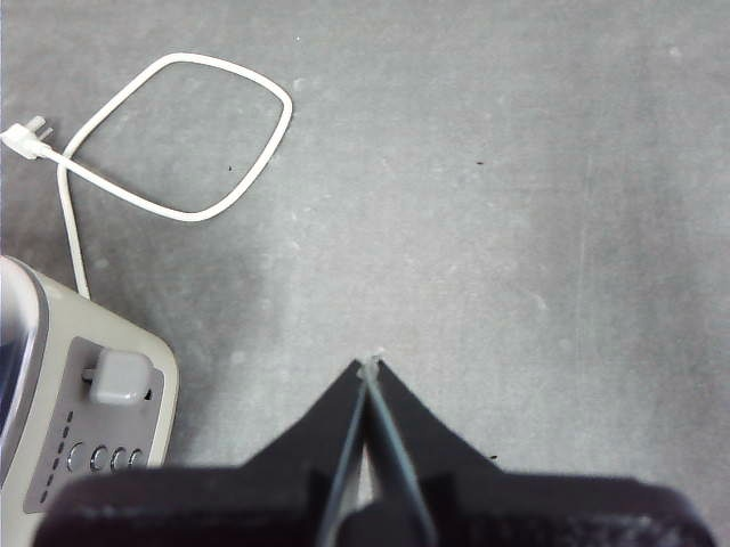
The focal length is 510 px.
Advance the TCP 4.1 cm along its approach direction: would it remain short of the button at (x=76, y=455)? yep
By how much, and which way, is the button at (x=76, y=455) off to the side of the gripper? The TCP must translate sideways to align with the button at (x=76, y=455), by 15.4 cm to the left.
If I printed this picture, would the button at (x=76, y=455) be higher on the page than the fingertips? Nope.
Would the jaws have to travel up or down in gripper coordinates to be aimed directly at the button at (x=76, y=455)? To aim directly at the button at (x=76, y=455), the end effector must shift, in its own frame, down.
